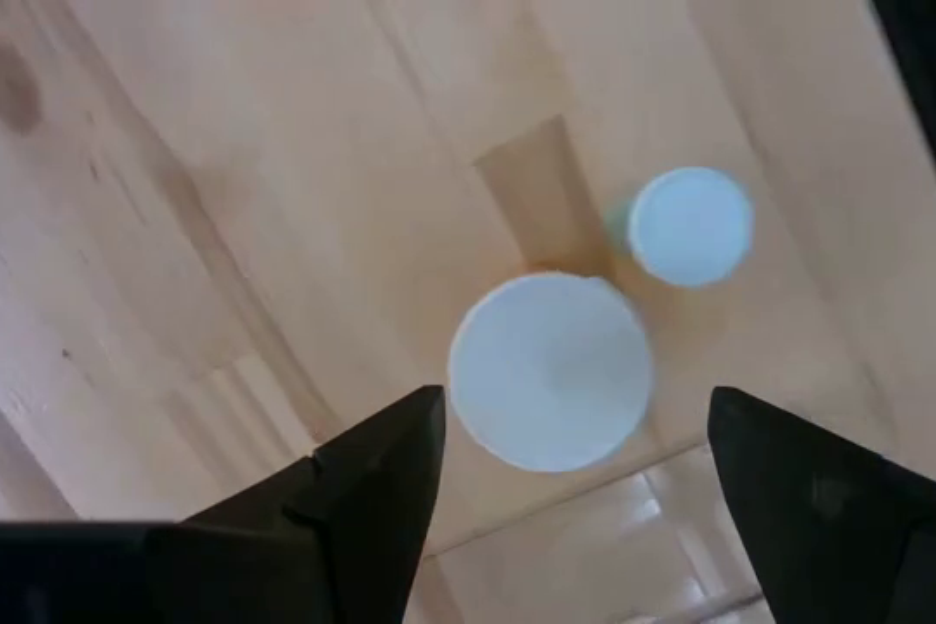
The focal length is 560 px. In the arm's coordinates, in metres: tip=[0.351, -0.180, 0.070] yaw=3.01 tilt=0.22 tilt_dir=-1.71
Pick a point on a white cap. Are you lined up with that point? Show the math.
White cap: at (690, 222)
Going straight down, the gripper lands at: (584, 396)
Gap right in the image: about 0.023 m
Gap up in the image: about 0.037 m
Image right, in the arm's axes = (cos(yaw), sin(yaw)) = (cos(3.01), sin(3.01)) = (-0.991, 0.131)
Image up, in the arm's axes = (-sin(yaw), cos(yaw)) = (-0.131, -0.991)
Move = gap right * image right + gap up * image up = 0.023 * (-0.991, 0.131) + 0.037 * (-0.131, -0.991) = (-0.028, -0.034) m
Target = tip + move = (0.351, -0.180) + (-0.028, -0.034) = (0.323, -0.214) m
Length of the move = sqrt((-0.028)^2 + (-0.034)^2) = 0.044 m
Lined up (within 0.02 m)? 0.044 >= 0.02, so no
